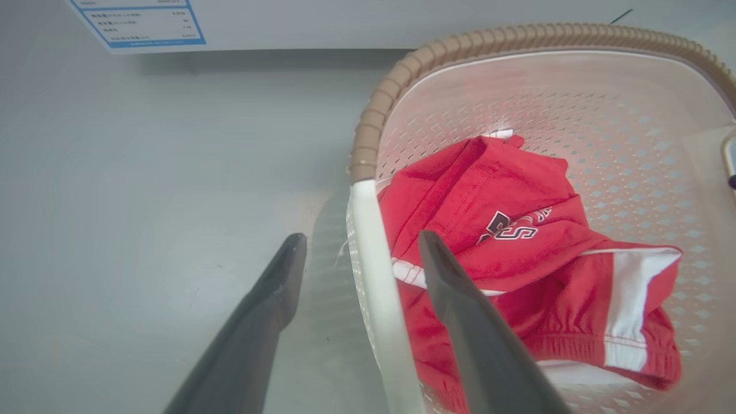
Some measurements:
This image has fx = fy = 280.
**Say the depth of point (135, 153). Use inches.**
I'd estimate 8.8 in.

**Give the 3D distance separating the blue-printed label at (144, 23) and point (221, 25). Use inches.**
Around 1.9 in.

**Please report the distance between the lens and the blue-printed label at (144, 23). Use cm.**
Around 18.3 cm.

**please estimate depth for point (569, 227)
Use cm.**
The depth is 20.2 cm.

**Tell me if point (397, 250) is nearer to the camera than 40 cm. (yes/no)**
yes

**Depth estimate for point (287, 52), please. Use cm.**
About 26.2 cm.

